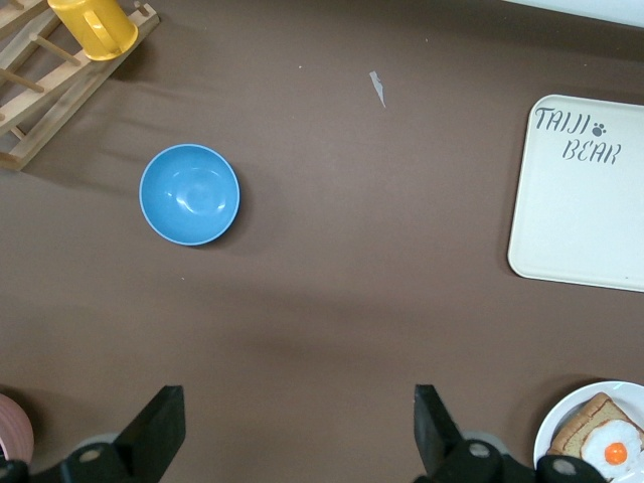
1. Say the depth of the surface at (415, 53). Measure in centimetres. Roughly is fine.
56 cm.
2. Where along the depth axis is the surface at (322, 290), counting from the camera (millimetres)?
574 mm.
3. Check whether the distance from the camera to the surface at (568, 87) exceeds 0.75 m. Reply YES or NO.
NO.
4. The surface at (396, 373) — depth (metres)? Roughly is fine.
0.58 m.
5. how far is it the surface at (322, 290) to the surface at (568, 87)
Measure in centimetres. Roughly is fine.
46 cm.
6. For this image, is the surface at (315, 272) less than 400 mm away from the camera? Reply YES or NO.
NO.
